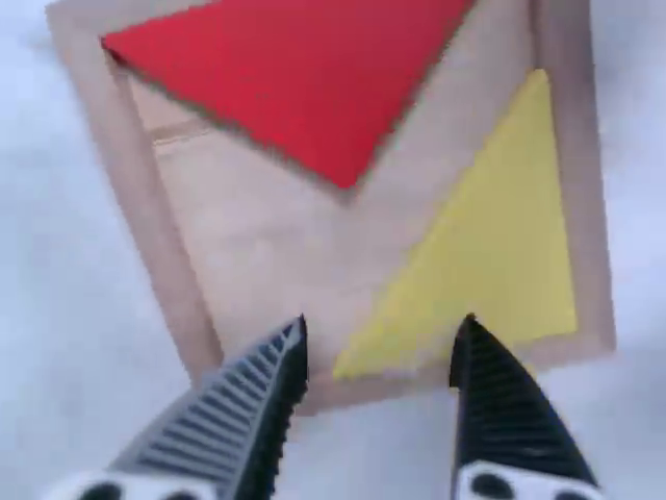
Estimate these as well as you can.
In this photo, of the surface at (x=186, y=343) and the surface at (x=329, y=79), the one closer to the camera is the surface at (x=329, y=79).
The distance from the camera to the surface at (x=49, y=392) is 15.3 centimetres.
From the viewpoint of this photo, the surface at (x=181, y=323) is 14.0 centimetres away.
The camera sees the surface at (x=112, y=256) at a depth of 13.5 centimetres.
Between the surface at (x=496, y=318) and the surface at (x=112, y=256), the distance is 11.3 centimetres.
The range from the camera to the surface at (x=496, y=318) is 13.8 centimetres.
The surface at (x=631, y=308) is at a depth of 13.5 centimetres.
